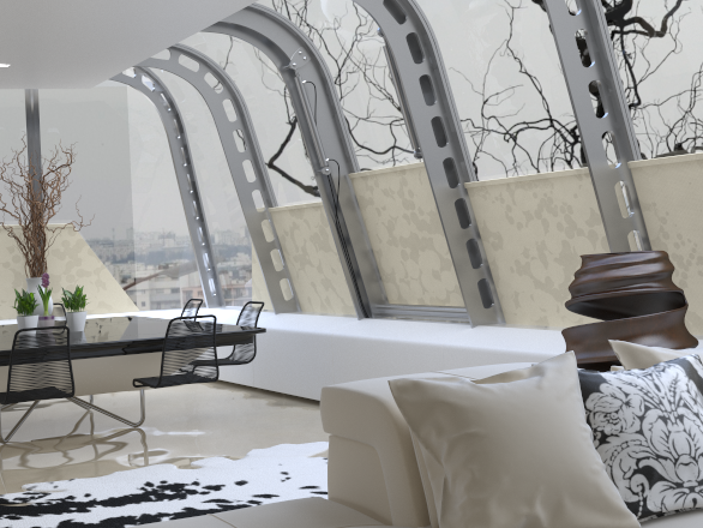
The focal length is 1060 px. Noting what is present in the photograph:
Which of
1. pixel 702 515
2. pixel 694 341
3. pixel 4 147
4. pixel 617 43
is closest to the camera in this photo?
pixel 702 515

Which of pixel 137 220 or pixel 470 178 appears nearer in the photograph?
pixel 470 178

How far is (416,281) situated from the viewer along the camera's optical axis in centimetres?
835

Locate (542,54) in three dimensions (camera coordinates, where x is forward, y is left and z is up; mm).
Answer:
(6452, -1157, 1267)

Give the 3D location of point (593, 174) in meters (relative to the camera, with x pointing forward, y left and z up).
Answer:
(6.00, -1.36, 0.50)

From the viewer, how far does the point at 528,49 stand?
6.54m

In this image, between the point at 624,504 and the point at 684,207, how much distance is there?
3.19 meters

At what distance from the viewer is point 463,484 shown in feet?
9.65

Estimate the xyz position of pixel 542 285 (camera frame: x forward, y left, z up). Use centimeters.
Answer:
(709, -127, -14)

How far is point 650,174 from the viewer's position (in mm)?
5970

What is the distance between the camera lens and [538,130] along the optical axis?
6710 millimetres

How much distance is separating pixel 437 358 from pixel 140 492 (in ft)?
7.92

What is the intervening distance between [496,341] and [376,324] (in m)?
1.67

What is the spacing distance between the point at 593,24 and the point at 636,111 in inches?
21.4

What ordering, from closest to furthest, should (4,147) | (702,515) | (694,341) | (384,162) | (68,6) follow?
(702,515), (694,341), (68,6), (384,162), (4,147)

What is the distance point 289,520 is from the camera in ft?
10.7

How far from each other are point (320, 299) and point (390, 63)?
3092 millimetres

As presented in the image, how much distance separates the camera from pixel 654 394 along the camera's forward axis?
3.26m

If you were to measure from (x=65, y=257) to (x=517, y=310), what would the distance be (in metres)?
5.73

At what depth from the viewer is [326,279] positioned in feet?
31.4

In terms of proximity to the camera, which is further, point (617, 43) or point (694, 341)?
point (617, 43)

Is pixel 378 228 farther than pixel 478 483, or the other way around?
pixel 378 228

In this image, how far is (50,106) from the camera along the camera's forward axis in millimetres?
10807
